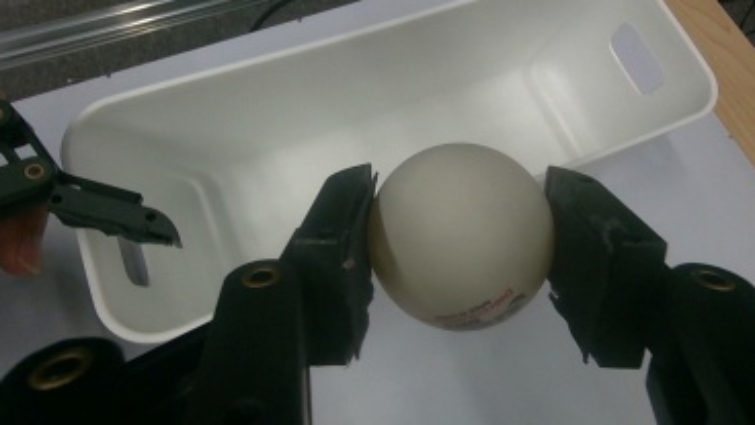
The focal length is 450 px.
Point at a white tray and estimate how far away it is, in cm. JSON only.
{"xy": [548, 70], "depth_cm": 30.7}
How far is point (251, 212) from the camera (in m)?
0.262
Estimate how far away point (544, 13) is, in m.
0.257
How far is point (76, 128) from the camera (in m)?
0.173
